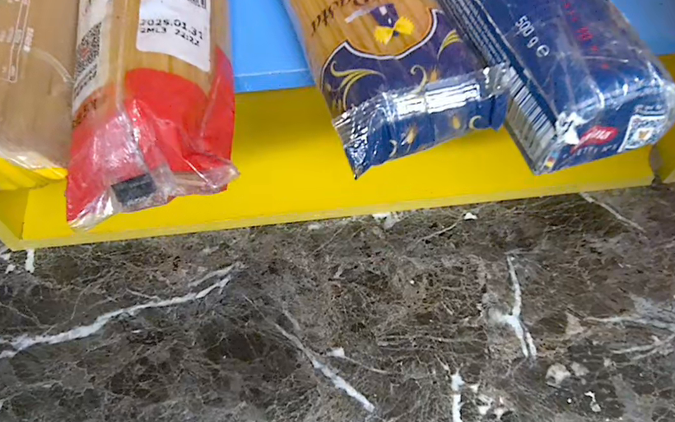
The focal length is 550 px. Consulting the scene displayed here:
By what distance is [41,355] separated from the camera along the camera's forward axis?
0.367 metres

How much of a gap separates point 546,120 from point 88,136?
0.649ft

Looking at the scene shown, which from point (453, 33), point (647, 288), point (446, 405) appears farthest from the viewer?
point (647, 288)

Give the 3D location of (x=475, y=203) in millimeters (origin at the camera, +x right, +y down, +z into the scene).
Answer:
(106, -4, 429)

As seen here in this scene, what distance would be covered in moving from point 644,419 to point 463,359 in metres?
0.116

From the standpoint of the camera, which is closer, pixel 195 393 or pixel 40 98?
pixel 40 98

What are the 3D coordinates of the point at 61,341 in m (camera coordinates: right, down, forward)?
(-0.187, 0.084, 0.371)

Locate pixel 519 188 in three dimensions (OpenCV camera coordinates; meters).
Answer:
(0.139, -0.015, 0.426)

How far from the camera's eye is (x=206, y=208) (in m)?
0.417

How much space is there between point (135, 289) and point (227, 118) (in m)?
0.176

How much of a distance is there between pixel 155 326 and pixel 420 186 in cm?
21.5

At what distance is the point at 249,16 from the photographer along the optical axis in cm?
32.3

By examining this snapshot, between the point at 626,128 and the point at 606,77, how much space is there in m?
0.028

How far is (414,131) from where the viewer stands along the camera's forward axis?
248mm

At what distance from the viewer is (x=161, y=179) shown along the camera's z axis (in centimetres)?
24.2

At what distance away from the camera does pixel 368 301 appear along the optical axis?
0.387 m

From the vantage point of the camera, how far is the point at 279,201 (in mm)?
420

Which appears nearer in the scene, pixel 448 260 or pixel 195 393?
pixel 195 393

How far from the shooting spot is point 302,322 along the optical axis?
379 millimetres

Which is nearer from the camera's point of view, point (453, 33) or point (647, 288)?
point (453, 33)

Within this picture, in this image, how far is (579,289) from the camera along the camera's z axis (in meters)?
0.390

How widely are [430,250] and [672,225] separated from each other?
18.3cm

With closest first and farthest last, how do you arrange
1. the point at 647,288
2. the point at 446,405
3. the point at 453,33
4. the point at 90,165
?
the point at 90,165, the point at 453,33, the point at 446,405, the point at 647,288
